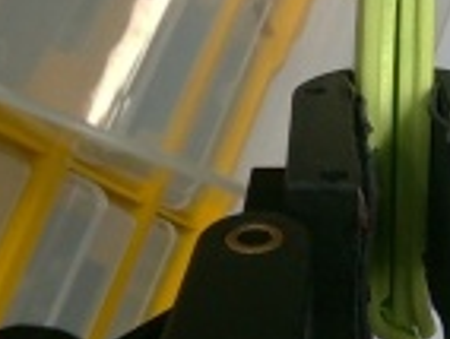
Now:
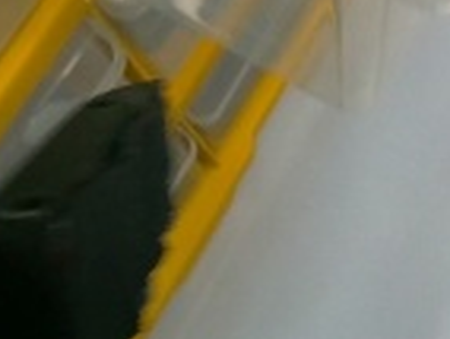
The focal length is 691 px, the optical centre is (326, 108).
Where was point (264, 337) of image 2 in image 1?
out of view
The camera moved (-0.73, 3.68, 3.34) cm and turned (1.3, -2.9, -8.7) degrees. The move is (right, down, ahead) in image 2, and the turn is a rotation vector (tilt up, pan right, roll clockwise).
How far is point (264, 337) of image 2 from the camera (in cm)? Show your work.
Match in image 1: out of view, so can't triangulate
Depth by eye ≈ 34.7 cm
